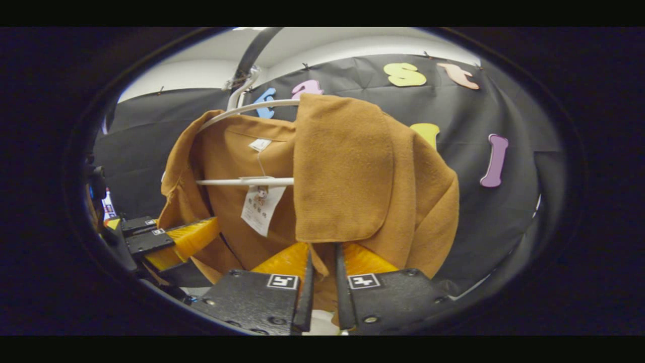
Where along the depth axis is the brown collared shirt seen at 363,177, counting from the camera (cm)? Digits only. 10.0
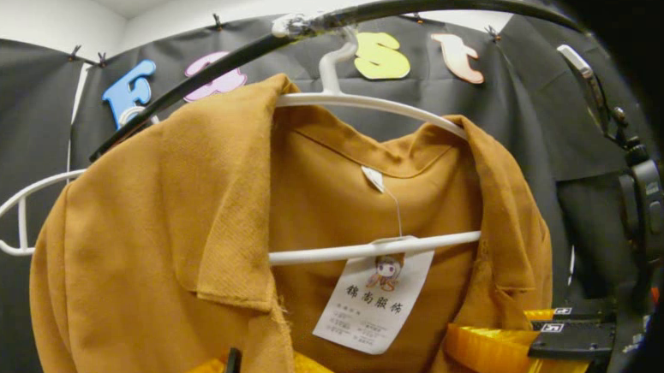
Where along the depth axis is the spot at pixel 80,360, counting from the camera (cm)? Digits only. 6.1
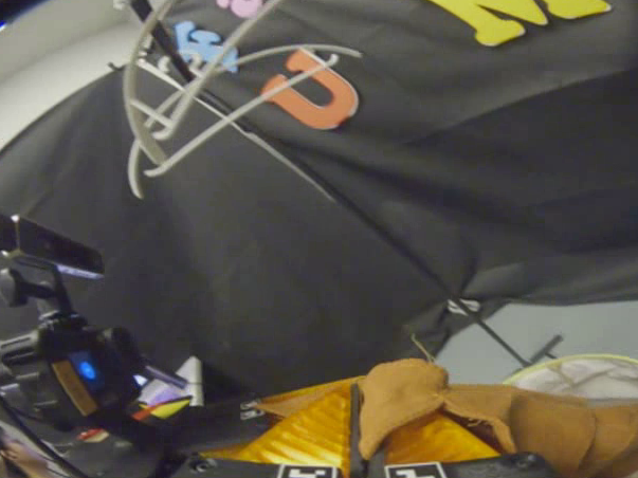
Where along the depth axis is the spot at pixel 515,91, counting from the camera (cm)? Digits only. 54.3
